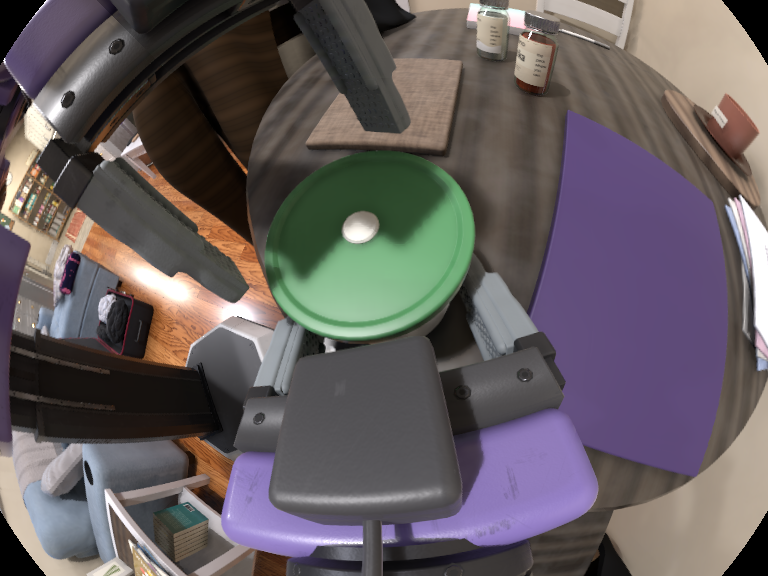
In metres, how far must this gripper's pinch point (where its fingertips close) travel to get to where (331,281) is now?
0.058

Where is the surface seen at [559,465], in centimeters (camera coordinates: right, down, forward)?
(3.7, 3.8, 3.9)

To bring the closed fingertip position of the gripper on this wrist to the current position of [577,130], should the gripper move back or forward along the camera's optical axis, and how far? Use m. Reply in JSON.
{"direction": "forward", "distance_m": 0.029}

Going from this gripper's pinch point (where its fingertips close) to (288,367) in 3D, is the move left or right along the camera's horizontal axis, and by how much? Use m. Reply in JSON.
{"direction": "left", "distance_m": 0.041}

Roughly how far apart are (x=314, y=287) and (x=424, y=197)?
0.060 m

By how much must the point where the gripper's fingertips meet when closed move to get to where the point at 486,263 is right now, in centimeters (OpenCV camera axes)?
(6.9, -1.7, 1.6)

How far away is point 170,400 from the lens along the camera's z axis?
0.534 m

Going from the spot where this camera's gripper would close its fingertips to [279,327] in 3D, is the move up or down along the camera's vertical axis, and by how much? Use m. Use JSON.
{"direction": "down", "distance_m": 0.020}

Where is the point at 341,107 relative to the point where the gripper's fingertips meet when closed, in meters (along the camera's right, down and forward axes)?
(-0.049, -0.198, 0.087)

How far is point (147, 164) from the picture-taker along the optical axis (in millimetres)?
1877

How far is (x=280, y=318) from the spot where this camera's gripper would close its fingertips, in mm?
967

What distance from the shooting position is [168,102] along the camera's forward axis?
0.783 ft

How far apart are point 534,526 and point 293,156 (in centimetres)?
30.9

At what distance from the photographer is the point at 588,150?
17.7 cm

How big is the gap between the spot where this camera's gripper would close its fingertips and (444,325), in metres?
0.044

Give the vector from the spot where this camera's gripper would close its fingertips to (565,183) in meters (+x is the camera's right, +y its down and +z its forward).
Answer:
(0.145, -0.085, 0.012)

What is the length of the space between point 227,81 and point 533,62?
0.411 meters

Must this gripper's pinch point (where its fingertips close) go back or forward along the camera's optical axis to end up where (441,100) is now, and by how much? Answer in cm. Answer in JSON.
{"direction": "forward", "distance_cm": 6.5}

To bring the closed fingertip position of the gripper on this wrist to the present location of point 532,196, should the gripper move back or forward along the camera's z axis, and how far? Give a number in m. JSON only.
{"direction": "forward", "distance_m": 0.026}

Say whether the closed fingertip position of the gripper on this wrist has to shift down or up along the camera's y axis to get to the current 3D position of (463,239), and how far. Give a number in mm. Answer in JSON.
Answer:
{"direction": "up", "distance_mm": 19}
